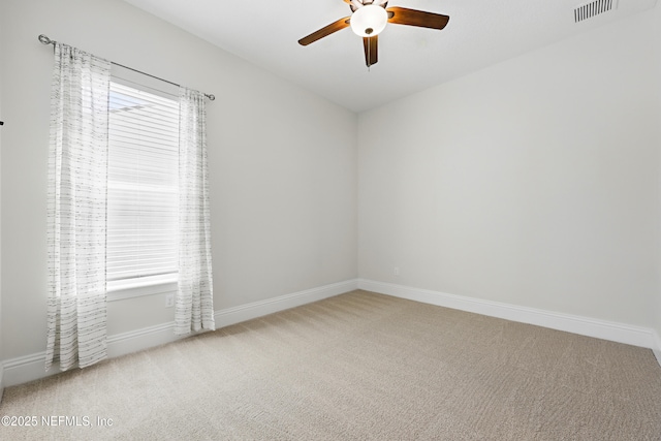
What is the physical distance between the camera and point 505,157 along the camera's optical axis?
3.29 meters

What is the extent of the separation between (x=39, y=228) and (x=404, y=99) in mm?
4236

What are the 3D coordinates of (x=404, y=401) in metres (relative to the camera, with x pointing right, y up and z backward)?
(0.45, -1.11, -1.76)

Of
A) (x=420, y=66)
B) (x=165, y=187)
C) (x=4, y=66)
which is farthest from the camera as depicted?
(x=420, y=66)

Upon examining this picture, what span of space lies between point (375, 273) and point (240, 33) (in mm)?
3566

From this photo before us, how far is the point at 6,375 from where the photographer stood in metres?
1.88

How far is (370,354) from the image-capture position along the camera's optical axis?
2.39 metres

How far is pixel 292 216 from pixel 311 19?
215 centimetres

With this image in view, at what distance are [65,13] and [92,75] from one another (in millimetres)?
461

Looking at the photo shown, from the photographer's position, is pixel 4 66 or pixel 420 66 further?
pixel 420 66

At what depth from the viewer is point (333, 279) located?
4332 mm

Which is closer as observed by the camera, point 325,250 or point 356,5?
point 356,5

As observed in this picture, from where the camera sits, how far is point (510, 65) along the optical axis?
3.24 meters

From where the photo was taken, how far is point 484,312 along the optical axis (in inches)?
134

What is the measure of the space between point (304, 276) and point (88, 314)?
7.54 feet

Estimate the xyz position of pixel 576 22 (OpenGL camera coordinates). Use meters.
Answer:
(2.26, 1.82, -2.63)

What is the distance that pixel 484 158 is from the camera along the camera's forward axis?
11.3 feet

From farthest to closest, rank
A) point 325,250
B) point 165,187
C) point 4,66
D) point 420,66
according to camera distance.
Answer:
point 325,250
point 420,66
point 165,187
point 4,66

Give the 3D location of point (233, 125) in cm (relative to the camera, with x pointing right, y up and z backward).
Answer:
(-107, 105, -316)

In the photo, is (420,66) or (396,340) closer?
(396,340)

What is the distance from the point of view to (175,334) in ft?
8.74

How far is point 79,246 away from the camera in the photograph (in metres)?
2.11

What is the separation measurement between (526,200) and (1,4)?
4.67m
